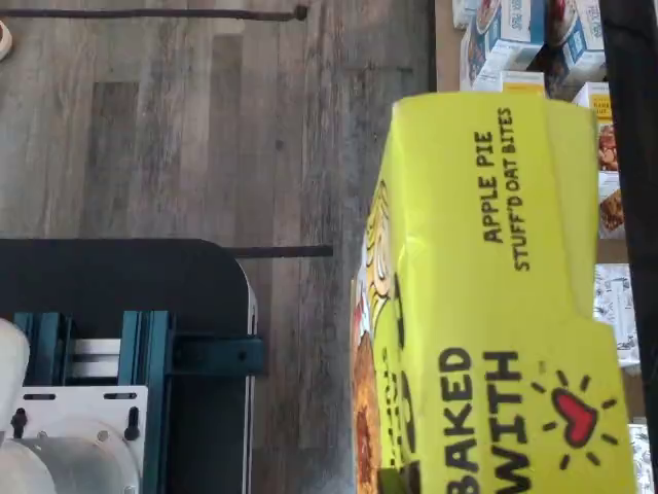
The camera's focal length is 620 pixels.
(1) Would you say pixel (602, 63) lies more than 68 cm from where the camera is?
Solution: Yes
